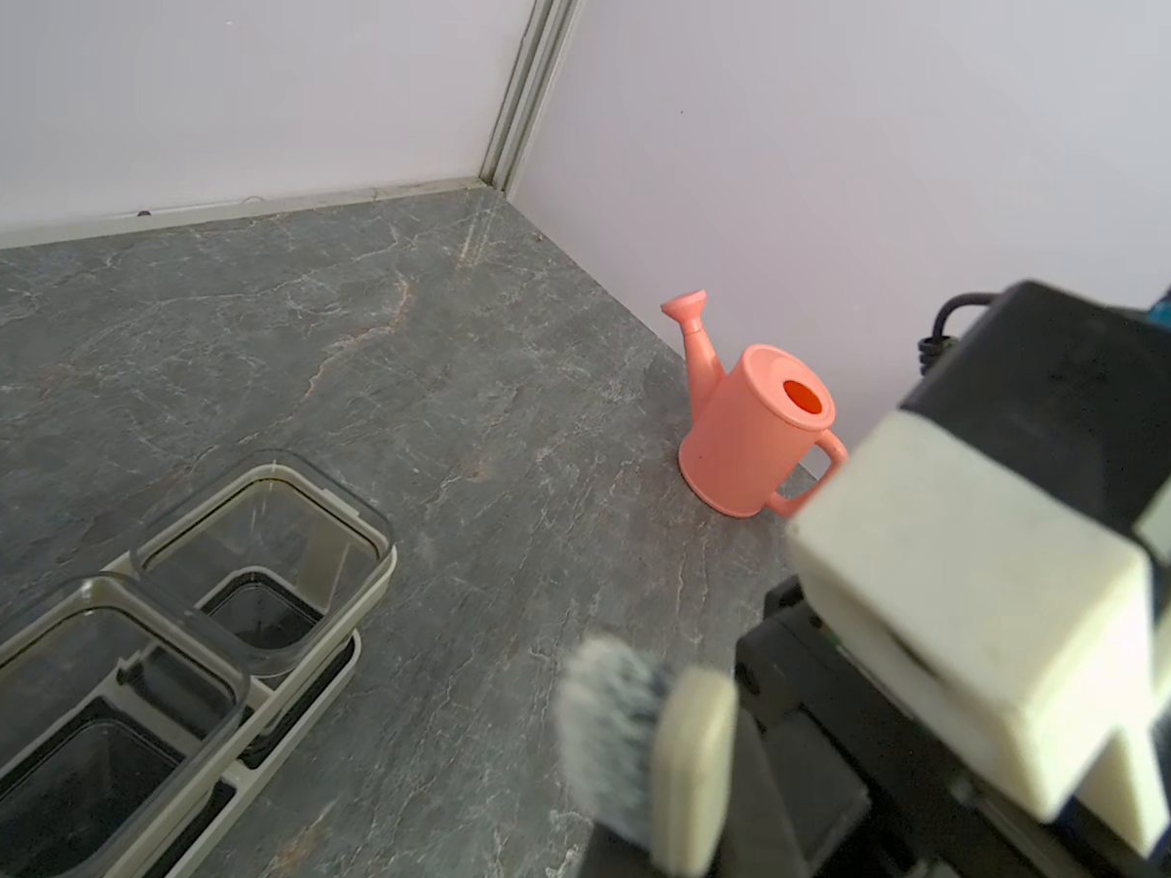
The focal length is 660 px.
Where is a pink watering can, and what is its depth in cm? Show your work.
Pixel: (760, 407)
Opposite edges: (691, 409), (828, 393)
Span in the image = √((828 − 691)² + (409 − 393)²) = 138 px
Physical span ≈ 11.9 cm
Depth = focal length × physical span / span in the image = 660 × 11.9 / 138 = 56.9 cm
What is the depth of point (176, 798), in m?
0.21
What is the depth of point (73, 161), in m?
0.47
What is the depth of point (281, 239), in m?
0.56
